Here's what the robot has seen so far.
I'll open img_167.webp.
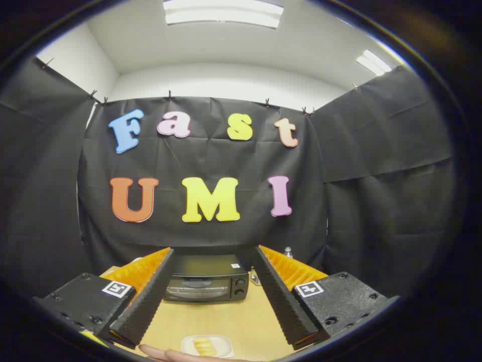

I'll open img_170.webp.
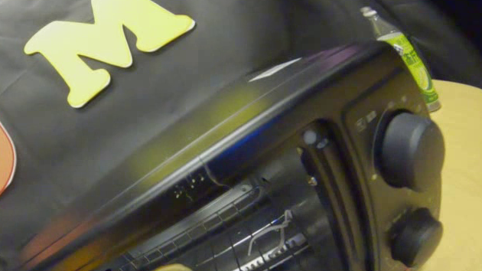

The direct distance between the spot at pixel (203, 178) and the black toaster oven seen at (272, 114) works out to three centimetres.
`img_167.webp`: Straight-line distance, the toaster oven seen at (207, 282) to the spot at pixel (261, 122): one hundred twenty-nine centimetres.
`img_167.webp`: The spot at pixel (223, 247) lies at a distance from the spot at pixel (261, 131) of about one hundred centimetres.
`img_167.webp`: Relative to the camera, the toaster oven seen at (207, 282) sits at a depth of forty-six centimetres.
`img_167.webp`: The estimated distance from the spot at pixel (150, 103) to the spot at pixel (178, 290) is one hundred forty-three centimetres.
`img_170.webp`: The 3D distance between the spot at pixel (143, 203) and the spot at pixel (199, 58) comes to forty-seven centimetres.
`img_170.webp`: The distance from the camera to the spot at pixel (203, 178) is six centimetres.
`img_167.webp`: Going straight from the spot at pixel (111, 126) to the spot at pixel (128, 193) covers sixty-five centimetres.
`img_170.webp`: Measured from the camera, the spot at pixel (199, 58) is forty-nine centimetres away.
